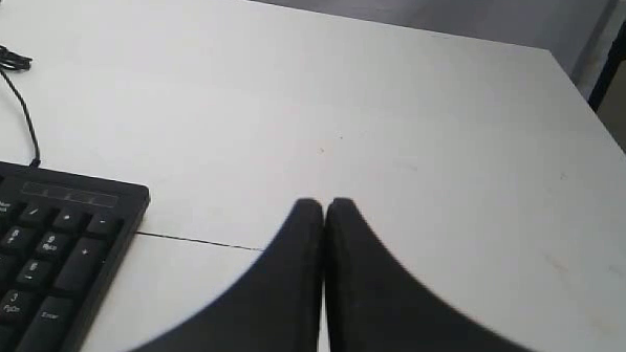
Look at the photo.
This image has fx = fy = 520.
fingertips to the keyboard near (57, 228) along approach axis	156 mm.
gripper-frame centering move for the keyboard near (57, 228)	Left: 146 mm, down: 88 mm.
